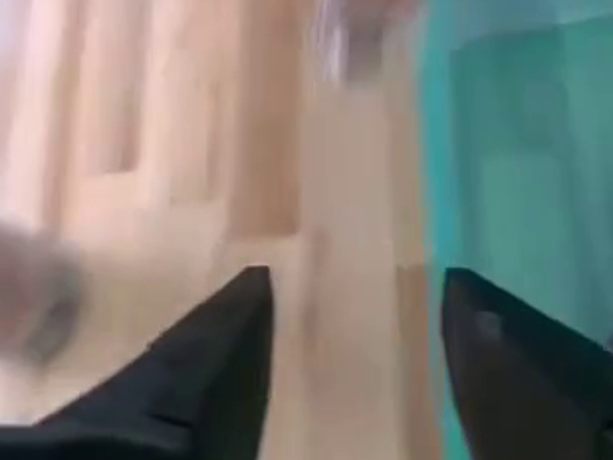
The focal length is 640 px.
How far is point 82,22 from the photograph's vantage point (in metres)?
0.391

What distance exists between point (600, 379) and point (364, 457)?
226mm

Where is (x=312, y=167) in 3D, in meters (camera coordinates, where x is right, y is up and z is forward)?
(0.003, 0.032, 0.324)

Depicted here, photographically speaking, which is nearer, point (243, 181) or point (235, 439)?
point (235, 439)

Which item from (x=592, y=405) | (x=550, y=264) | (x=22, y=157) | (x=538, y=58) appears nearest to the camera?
(x=592, y=405)

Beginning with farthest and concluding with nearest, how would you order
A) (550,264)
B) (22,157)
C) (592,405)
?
(22,157), (550,264), (592,405)

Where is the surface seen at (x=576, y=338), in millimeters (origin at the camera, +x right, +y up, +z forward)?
(33, -13, 80)

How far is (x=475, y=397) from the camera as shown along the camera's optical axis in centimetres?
9.2

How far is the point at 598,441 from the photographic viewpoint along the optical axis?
2.47 inches

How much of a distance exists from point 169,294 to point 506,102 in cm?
19.1

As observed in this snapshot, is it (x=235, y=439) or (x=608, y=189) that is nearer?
(x=235, y=439)

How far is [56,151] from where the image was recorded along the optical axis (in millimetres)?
368

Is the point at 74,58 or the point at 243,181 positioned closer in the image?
the point at 243,181

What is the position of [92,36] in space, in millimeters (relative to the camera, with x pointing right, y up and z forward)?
(-131, 118, 385)

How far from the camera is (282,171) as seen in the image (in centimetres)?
32.7

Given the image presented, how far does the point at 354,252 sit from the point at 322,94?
88mm

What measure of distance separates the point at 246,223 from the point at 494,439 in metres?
0.247

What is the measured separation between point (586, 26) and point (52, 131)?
0.296m

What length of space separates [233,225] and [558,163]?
15.9 centimetres

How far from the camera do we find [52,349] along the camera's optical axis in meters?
0.325

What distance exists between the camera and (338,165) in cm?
32.0

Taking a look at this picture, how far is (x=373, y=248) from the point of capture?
304 millimetres

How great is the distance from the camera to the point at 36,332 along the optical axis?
0.998 feet
